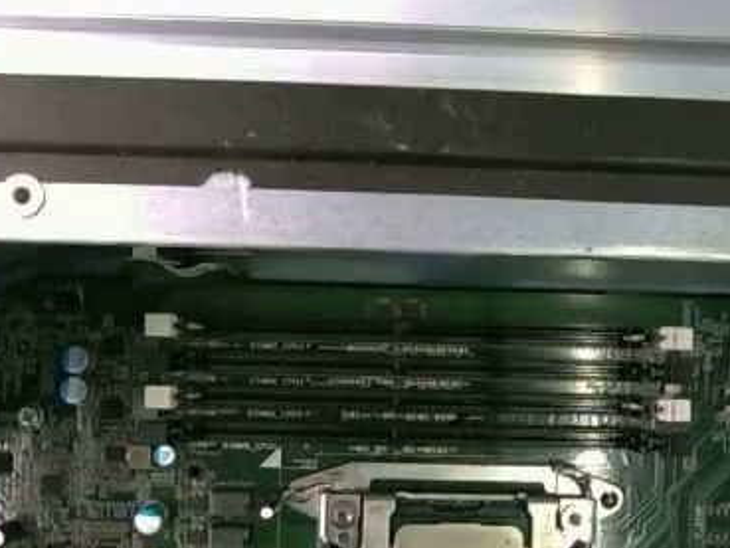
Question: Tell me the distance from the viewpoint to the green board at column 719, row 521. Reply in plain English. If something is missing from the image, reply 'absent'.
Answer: 24.2 cm or so.

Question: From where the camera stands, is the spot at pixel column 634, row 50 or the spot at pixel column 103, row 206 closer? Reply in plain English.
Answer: Closer: the spot at pixel column 103, row 206

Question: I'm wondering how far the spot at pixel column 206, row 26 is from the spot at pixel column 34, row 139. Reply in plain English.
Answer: My estimate is 19.5 cm.

